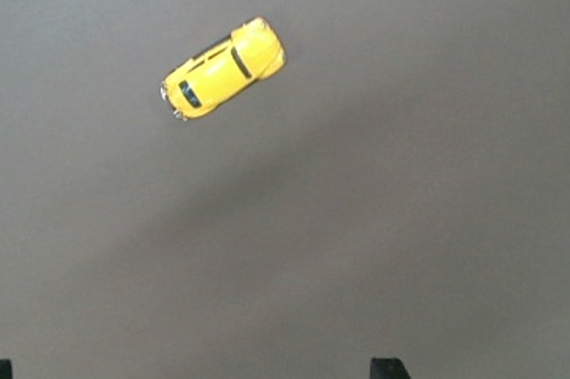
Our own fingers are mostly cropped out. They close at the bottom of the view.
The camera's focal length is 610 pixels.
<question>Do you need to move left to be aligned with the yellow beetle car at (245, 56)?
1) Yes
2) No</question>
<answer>2) No</answer>
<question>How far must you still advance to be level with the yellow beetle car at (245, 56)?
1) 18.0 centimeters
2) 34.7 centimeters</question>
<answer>2) 34.7 centimeters</answer>
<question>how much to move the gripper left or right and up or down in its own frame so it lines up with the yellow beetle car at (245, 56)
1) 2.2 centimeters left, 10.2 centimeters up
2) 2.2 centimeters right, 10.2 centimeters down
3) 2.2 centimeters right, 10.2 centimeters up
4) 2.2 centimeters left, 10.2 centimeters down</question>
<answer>3) 2.2 centimeters right, 10.2 centimeters up</answer>
